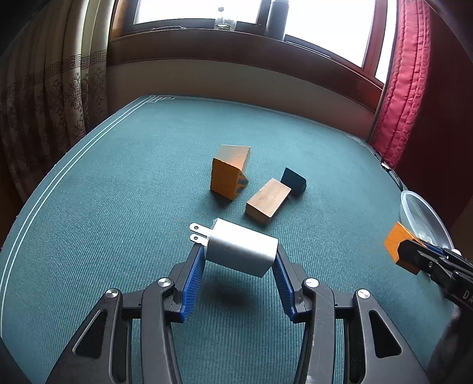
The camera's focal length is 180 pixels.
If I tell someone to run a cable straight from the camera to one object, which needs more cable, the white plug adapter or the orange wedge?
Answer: the orange wedge
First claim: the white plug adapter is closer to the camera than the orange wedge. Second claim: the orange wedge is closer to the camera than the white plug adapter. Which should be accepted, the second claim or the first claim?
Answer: the first claim
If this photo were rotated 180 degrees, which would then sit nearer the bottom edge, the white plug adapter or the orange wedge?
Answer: the orange wedge
